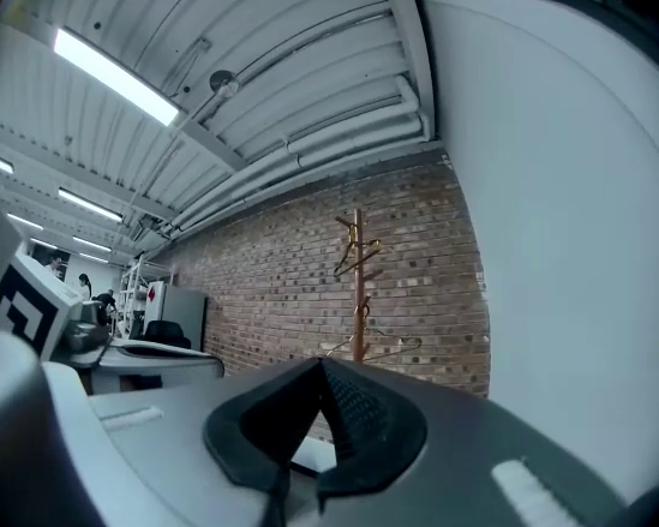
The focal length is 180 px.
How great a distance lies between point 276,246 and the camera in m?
1.60

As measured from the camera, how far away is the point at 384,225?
1.22 m

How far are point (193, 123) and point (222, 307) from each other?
6.013ft

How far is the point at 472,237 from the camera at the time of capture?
95.0 cm

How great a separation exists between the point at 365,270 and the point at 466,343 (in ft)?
2.46

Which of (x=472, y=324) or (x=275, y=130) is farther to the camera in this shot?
(x=275, y=130)

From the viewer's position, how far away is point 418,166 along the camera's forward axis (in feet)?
4.02

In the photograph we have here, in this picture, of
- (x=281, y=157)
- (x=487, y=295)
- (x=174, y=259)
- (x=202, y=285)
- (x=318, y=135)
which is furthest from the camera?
(x=174, y=259)

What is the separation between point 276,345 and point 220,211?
167.2 cm

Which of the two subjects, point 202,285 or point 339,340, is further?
point 202,285

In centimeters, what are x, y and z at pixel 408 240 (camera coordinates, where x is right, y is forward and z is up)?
(51.0, 111.8, 14.9)

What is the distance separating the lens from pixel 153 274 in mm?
2566

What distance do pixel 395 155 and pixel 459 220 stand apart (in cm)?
73.4

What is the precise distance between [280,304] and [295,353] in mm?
408

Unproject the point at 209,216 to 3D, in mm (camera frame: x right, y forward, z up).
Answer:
(-1526, 2027, 615)

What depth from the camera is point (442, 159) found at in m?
1.16

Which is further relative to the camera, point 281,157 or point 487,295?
point 281,157

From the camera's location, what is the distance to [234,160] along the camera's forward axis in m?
1.60

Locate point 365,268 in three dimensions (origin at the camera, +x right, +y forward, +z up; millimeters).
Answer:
(240, 1195, -31)

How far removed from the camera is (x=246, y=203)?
200.9 centimetres

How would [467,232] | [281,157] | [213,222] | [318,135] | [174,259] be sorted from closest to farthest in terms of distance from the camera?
1. [467,232]
2. [318,135]
3. [281,157]
4. [213,222]
5. [174,259]

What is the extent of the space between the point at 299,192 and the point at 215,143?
0.97m

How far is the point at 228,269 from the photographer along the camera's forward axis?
1838 millimetres
